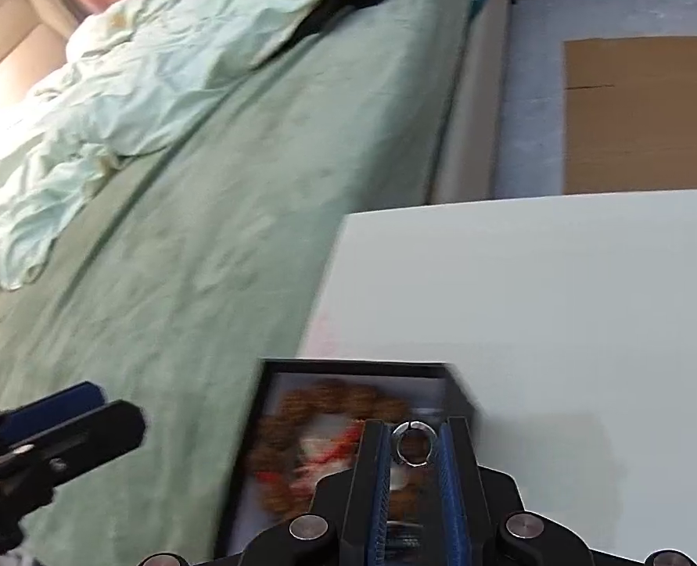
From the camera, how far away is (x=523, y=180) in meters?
0.89

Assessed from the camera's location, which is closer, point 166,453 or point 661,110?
point 166,453

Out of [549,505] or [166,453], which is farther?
[166,453]

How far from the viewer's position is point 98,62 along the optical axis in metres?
1.15

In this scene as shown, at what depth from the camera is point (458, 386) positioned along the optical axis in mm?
206

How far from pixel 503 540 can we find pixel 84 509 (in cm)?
41.2

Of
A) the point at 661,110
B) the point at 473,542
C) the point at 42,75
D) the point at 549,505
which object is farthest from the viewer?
the point at 42,75

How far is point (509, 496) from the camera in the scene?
0.07 meters

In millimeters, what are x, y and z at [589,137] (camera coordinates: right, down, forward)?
(486, -308, 875)

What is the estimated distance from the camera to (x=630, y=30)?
3.331ft

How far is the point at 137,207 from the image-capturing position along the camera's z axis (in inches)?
23.49

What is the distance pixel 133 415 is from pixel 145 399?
0.788ft

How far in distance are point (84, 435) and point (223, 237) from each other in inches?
12.73

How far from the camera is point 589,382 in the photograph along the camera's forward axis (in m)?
0.22

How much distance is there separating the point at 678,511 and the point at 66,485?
47.9 centimetres

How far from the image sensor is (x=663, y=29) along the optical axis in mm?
964

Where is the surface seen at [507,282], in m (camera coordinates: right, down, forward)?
(0.093, -0.001, 0.273)

